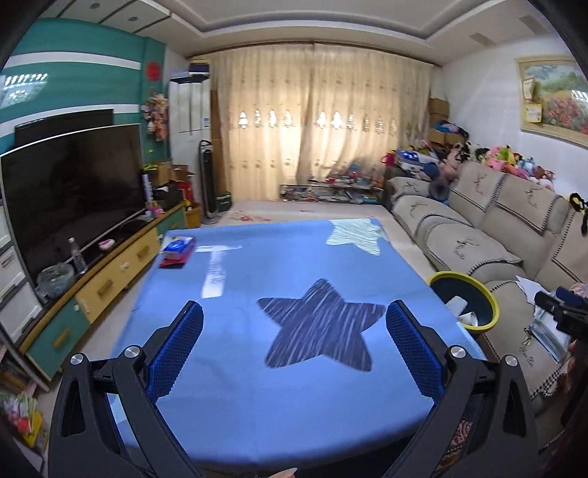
Prompt: Judging from the image, how far is the point at x=171, y=341 from the blue star tablecloth at x=257, y=279 in metres?
Response: Estimated: 0.4 m.

Prompt: is the blue star tablecloth at x=257, y=279 behind the point at x=229, y=198 depth-wise
Response: Nope

Prompt: closer one? the point at x=392, y=78 / the point at x=393, y=330
Response: The closer one is the point at x=393, y=330.

Prompt: Which of the point at x=226, y=153 or the point at x=171, y=341 is the shorter distance from the camera?
Response: The point at x=171, y=341 is nearer the lens.

Prompt: Work out how far the point at x=258, y=186 is from the camera's viewpoint. Measure in metres.
Response: Looks like 2.9 m.

Prompt: the depth at the point at x=433, y=150 in metres?
Response: It's roughly 2.2 m from the lens.

